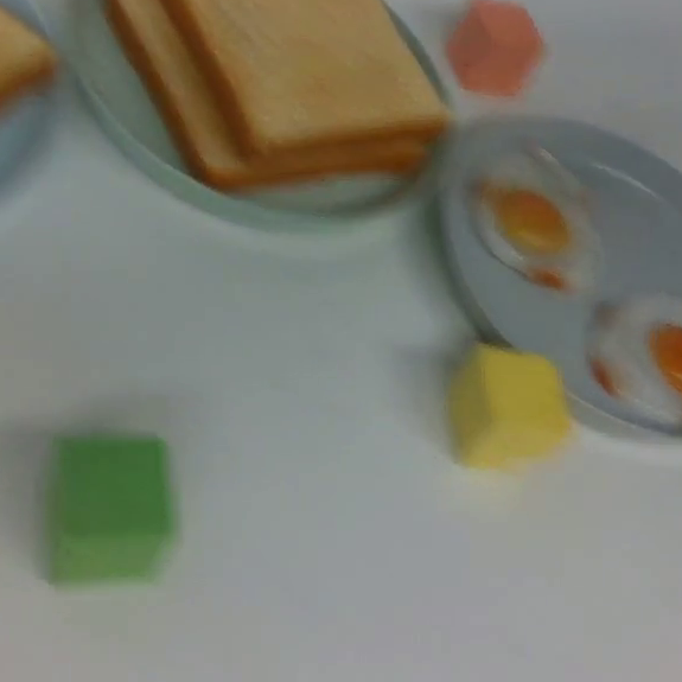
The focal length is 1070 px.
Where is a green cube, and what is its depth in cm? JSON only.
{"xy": [110, 484], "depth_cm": 32.9}
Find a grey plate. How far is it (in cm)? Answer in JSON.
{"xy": [680, 253], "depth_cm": 56.0}
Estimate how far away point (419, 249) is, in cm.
49.1
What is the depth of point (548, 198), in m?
0.528
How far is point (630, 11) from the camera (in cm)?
69.8
